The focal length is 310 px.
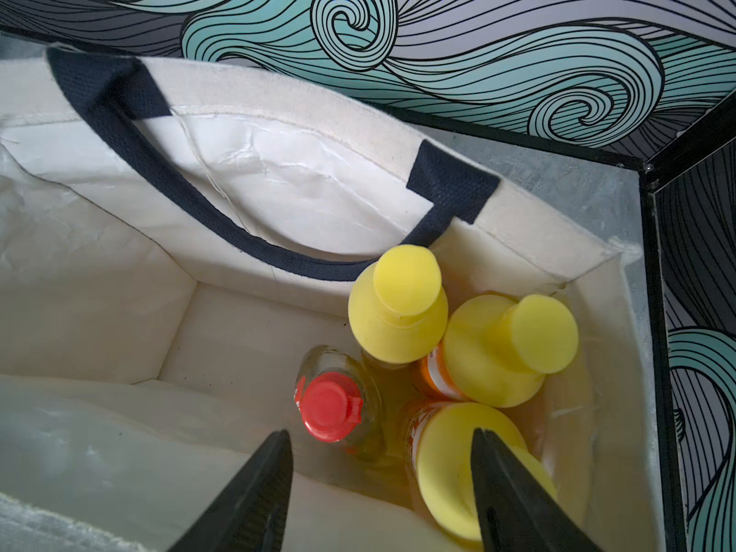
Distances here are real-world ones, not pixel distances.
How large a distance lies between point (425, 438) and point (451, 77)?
445 mm

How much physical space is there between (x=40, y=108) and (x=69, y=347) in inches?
6.07

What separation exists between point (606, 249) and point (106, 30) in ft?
2.369

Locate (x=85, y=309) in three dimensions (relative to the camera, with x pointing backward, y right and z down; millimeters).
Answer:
(-240, -213, 24)

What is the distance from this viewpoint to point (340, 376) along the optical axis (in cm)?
16.0

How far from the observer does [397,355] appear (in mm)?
152

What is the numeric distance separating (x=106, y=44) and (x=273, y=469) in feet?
2.341

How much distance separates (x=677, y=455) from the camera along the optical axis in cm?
35.5

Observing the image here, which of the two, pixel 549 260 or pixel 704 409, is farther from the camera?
pixel 704 409

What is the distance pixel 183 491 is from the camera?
0.433 feet

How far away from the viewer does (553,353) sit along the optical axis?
0.366 feet

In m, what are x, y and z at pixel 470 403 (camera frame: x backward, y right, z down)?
(-0.144, 0.048, 0.055)

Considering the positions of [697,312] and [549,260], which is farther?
[697,312]

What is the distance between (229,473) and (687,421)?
1.639 feet

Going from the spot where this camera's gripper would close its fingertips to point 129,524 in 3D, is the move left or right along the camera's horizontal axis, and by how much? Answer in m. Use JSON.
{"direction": "left", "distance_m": 0.090}

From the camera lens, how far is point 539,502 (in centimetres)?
6.6

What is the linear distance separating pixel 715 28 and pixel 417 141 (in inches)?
16.61

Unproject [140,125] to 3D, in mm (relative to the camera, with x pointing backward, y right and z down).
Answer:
(-171, -123, -77)

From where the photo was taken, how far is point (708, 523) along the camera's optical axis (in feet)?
1.056

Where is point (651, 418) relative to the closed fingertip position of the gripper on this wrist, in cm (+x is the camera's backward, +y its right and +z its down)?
(-1.0, 9.6, -0.3)

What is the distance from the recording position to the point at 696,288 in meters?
0.381

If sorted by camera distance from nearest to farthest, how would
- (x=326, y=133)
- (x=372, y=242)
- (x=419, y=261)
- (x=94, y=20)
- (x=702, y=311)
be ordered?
(x=419, y=261), (x=326, y=133), (x=372, y=242), (x=702, y=311), (x=94, y=20)

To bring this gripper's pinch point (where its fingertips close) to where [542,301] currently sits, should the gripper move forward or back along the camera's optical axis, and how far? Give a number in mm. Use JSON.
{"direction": "forward", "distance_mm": 21}

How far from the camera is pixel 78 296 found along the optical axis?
0.766ft

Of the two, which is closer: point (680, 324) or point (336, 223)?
point (336, 223)

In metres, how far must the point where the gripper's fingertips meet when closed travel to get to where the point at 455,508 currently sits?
0.050

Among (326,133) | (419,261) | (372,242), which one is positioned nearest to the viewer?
(419,261)
